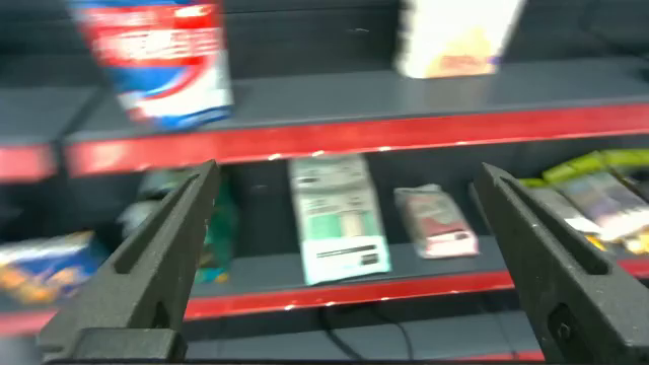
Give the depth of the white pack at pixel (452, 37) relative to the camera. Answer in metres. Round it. approximately 0.44m
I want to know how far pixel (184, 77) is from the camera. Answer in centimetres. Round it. approximately 37cm
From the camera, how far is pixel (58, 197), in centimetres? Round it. approximately 81cm
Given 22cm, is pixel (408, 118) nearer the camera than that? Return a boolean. false
